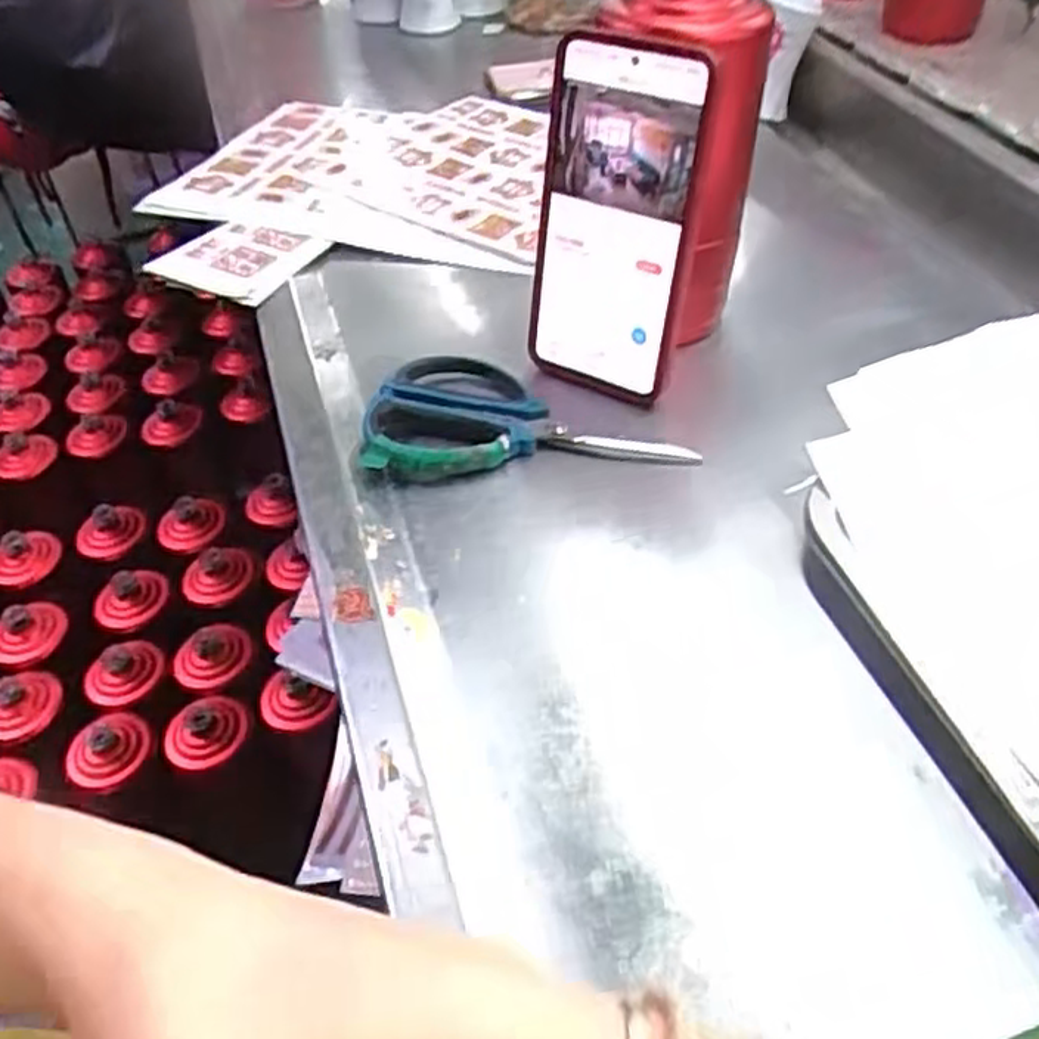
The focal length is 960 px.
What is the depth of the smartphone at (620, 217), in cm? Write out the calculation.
Opposite edges: (642, 38), (591, 390)
Physical size parallel to the image plane ≈ 17.5 cm
Size in the image = √((642 - 591)² + (390 - 38)²) = 356 px
Depth = focal length · physical size / size in the image = 960 · 17.5 / 356 = 47.2 cm
